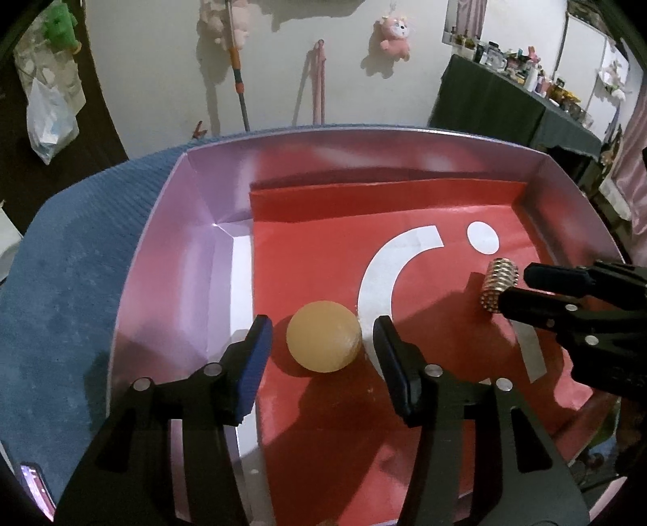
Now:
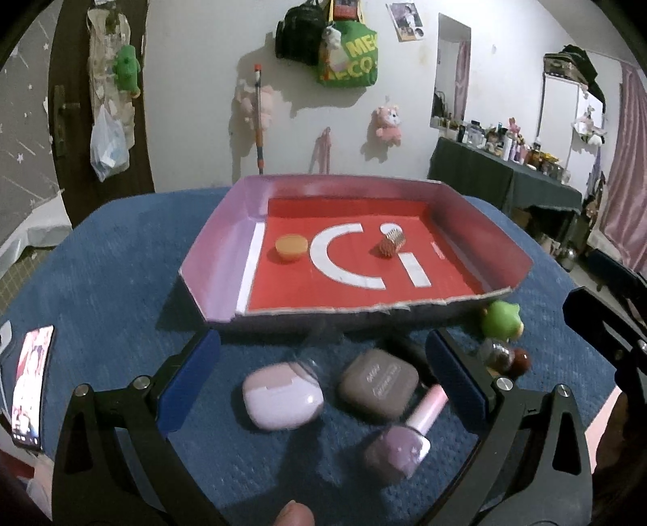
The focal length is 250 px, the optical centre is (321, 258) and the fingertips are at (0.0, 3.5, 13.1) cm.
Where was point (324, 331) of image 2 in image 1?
out of view
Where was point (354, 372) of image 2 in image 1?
out of view
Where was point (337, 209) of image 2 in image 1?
[389, 197]
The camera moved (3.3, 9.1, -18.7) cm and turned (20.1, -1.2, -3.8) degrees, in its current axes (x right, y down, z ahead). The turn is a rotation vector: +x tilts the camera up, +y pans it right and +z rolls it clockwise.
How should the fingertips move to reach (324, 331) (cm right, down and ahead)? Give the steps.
In image 1: out of view, so can't triangulate
Depth ≈ 19.4 cm
Right of the camera ≈ 0.2 cm
Down from the camera ≈ 5.9 cm
From the fingertips = (right, down, depth) − fingertips = (0.2, 5.9, 19.4) − (0.0, 3.5, 13.1) = (0.2, 2.4, 6.3) cm
Is that point where the fingertips would close? no
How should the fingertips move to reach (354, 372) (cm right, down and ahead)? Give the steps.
In image 1: out of view, so can't triangulate
Depth ≈ 16.0 cm
Right of the camera ≈ 2.3 cm
Down from the camera ≈ 7.9 cm
From the fingertips = (right, down, depth) − fingertips = (2.3, 7.9, 16.0) − (0.0, 3.5, 13.1) = (2.3, 4.4, 2.9) cm
Is that point where the fingertips would close? no
